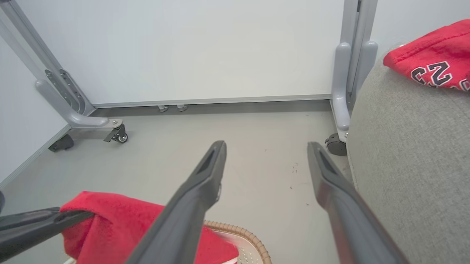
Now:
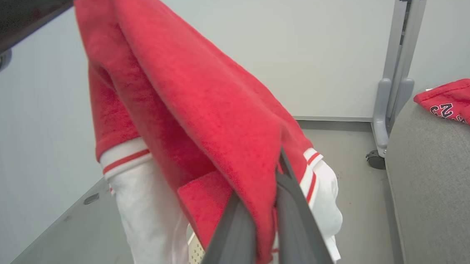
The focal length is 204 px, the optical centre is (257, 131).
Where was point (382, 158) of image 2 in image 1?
[344, 143]
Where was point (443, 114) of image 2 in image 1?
[435, 81]
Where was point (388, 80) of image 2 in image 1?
[347, 45]
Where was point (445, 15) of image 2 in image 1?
out of view
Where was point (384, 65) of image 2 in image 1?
[342, 26]
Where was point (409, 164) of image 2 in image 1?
[381, 161]
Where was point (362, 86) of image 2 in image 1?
[317, 54]
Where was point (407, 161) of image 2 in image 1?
[377, 156]
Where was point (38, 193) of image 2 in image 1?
out of view
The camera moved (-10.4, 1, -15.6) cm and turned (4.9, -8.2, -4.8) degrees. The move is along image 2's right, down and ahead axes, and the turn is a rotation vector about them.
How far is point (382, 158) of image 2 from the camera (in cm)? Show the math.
Same point in image 1: (344, 143)
Lens distortion: small
Without the rotation = (344, 143) rotated by (-4.9, 8.2, 4.8) degrees = (380, 171)
Shift in y = 171 − 158 = 13 px
Pixels from centre = 171 − 131 = 40 px
Depth = (focal length × move down − pixels from centre × move ahead) ÷ shift = (204 × 1 − 40 × (-15.6)) ÷ 13 = (204 − (-624)) ÷ 13 = 828 ÷ 13 = 63.7 cm
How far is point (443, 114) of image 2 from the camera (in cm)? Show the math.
Same point in image 1: (435, 81)
Lens distortion: too large to triangulate
Depth ≈ 32.1 cm
